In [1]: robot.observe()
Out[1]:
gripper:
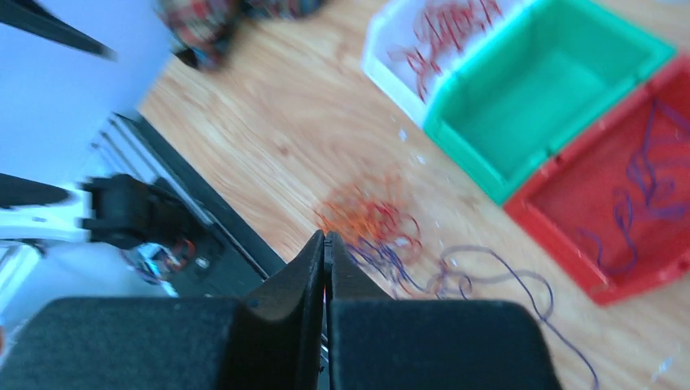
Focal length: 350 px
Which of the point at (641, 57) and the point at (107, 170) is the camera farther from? the point at (107, 170)
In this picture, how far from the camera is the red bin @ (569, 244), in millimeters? 307 mm
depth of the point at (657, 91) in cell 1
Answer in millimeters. 283 mm
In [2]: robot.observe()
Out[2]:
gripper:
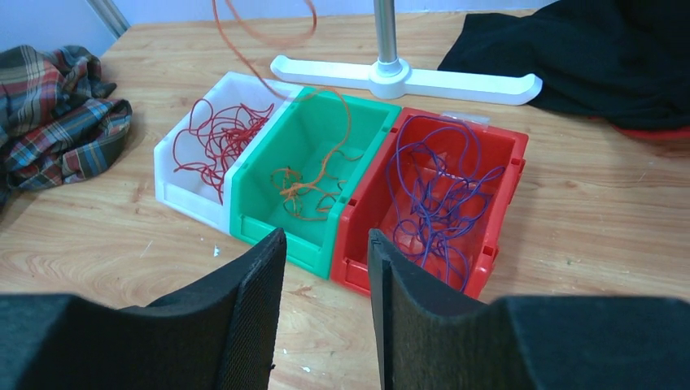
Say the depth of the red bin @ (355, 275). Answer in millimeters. 301 mm
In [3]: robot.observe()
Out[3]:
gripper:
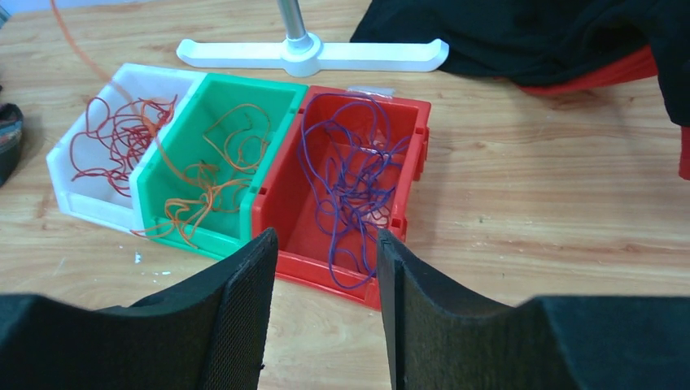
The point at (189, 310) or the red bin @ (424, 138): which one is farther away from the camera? the red bin @ (424, 138)
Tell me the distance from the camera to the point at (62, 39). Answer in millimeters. 607 mm
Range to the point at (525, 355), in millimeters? 37 mm
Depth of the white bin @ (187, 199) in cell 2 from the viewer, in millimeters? 388 mm
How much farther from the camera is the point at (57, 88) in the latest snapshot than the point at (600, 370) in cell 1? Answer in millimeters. 224 mm
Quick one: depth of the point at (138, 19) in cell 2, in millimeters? 767 mm
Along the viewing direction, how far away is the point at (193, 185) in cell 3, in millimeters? 375 mm
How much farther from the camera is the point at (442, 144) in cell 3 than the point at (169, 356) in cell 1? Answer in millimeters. 351 mm
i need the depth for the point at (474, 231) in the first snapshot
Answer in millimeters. 383 mm
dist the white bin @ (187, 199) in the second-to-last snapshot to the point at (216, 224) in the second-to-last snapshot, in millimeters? 51 mm
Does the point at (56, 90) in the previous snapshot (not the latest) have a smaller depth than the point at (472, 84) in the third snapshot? nope
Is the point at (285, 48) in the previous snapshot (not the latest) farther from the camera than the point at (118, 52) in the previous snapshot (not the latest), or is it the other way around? the point at (118, 52) in the previous snapshot (not the latest)
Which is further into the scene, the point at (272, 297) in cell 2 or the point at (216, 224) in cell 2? the point at (216, 224) in cell 2
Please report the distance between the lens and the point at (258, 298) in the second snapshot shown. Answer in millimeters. 95 mm
